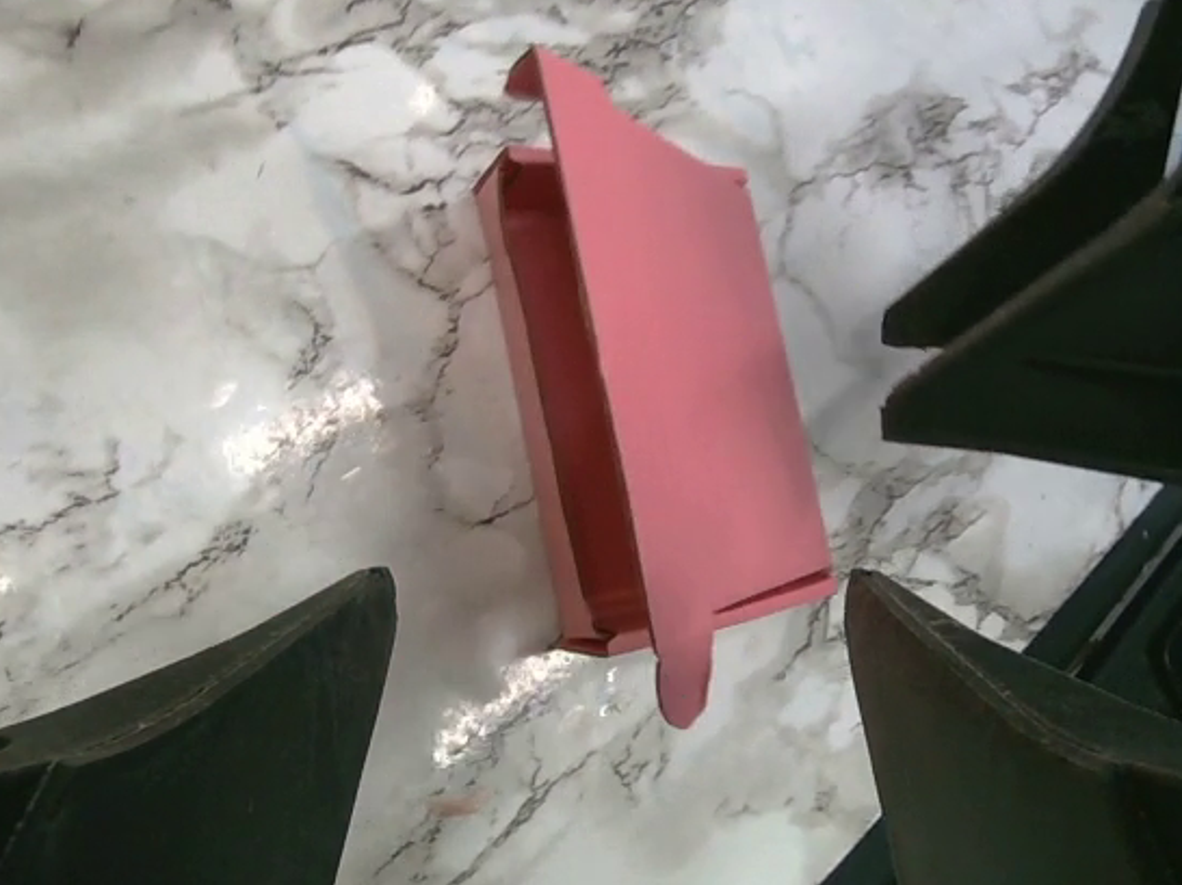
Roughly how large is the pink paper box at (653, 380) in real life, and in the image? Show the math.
Physical span ≈ 13.1 cm
Edges: (594, 76), (710, 668)
Span in pixels = √((710 - 594)² + (668 - 76)²) = 603 px
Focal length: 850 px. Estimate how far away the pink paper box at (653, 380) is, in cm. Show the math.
Depth = focal length × physical span / span in pixels = 850 × 13.1 / 603 = 18.5 cm
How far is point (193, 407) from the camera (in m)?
0.186
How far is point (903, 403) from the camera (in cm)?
20.5
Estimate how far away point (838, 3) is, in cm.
34.0
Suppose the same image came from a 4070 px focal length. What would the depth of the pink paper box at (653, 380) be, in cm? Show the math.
Depth = focal length × physical span / span in pixels = 4070 × 13.1 / 603 = 88.4 cm
